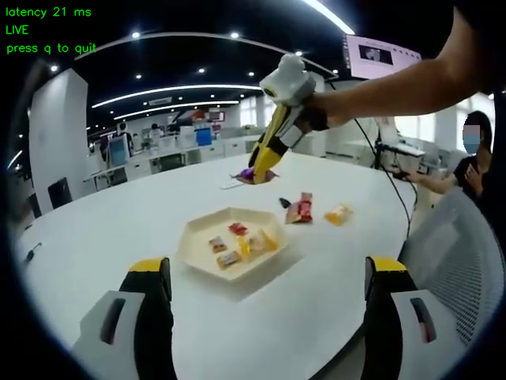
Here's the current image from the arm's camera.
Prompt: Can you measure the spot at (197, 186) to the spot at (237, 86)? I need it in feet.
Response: approx. 18.4 feet

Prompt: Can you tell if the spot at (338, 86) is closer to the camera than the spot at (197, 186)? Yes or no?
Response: no

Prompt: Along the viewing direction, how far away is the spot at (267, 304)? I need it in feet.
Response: approx. 0.6 feet

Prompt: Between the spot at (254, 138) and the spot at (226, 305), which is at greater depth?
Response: the spot at (254, 138)

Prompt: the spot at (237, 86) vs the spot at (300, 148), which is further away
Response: the spot at (237, 86)

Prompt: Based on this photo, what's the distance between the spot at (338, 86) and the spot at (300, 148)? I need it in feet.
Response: approx. 8.8 feet

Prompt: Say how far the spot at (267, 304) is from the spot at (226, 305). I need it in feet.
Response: approx. 0.2 feet

